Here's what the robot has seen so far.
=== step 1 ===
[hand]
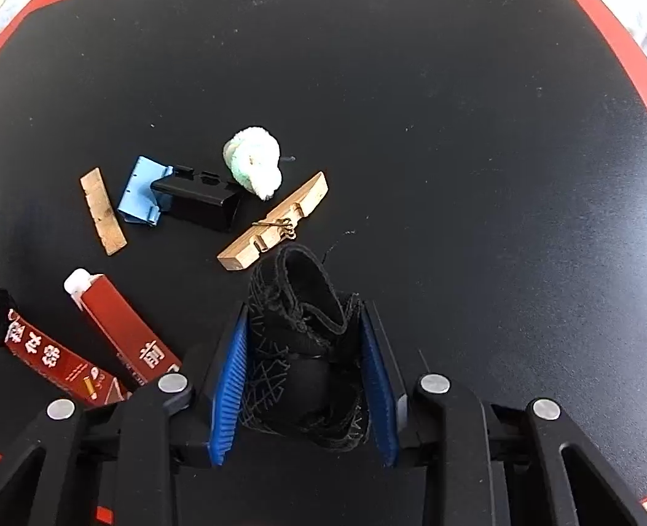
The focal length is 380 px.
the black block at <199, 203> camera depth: 15.9 centimetres.
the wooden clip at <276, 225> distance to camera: 15.5 centimetres.
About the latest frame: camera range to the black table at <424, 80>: 19.6 centimetres.
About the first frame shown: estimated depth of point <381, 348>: 9.4 centimetres.
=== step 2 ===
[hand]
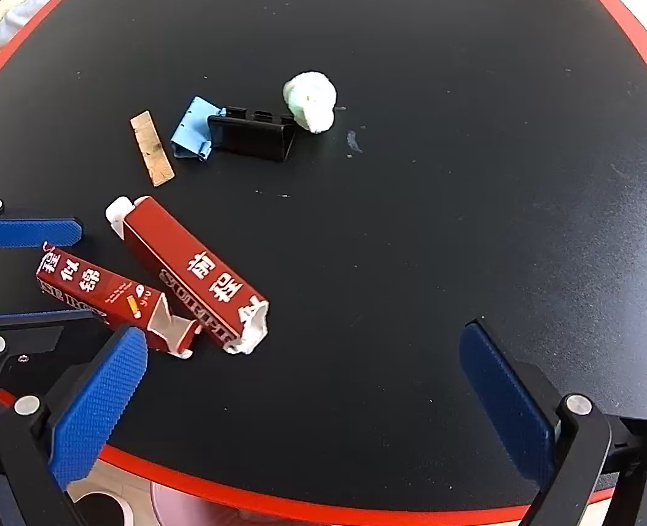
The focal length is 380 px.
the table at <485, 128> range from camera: 17.3 centimetres.
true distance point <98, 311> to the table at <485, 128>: 20.1 centimetres.
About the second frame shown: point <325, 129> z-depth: 16.6 centimetres.
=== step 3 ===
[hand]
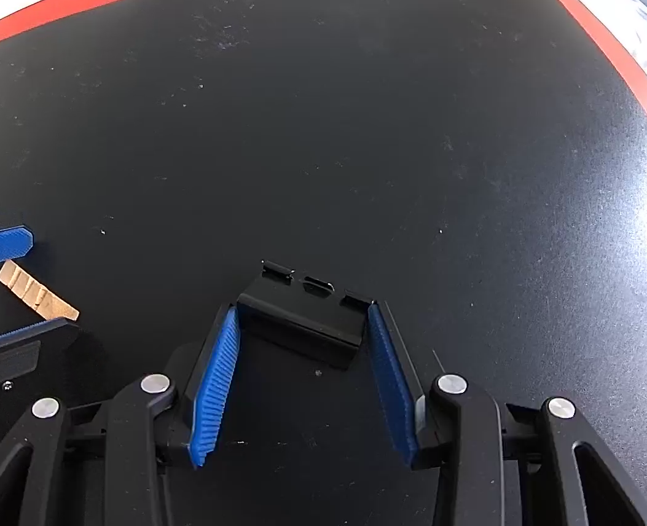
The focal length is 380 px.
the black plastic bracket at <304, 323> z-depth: 11.9 centimetres.
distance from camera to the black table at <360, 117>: 17.1 centimetres.
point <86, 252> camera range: 14.2 centimetres.
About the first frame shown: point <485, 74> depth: 19.6 centimetres.
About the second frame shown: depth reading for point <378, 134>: 17.5 centimetres.
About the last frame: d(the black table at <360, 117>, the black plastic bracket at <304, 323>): 10.6 centimetres.
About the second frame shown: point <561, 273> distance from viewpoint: 14.1 centimetres.
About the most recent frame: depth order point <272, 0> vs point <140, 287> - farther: Point <272, 0>.
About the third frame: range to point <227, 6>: 21.5 centimetres.
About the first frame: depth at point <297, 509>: 12.5 centimetres.
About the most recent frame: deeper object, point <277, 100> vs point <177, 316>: Point <277, 100>.
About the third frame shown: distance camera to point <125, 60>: 19.3 centimetres.
